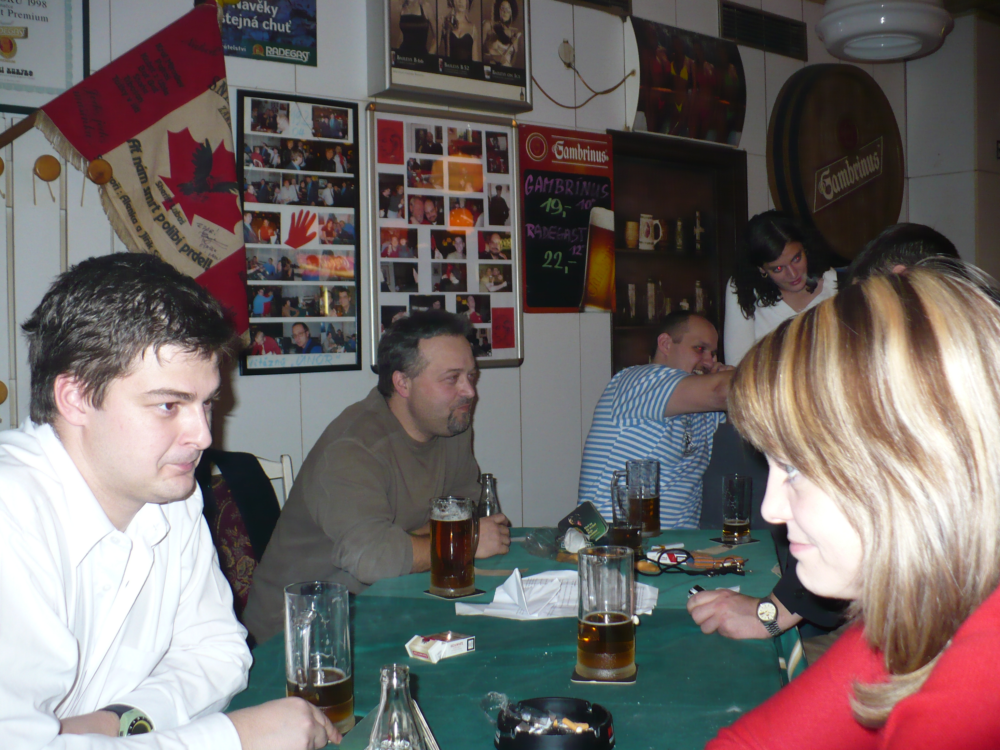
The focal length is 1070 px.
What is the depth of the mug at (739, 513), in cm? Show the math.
Opposite edges: (736, 474), (736, 544)
Real size ≈ 16.5 cm
Size in the image = 544 - 474 = 70 px
Distance = focal length * real size / size in the image = 1070 * 16.5 / 70 = 252.2 cm
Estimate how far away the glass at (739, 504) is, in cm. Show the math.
Opposite edges: (737, 474), (737, 544)
Real size ≈ 16.4 cm
Size in the image = 544 - 474 = 70 px
Distance = focal length * real size / size in the image = 1070 * 16.4 / 70 = 250.7 cm
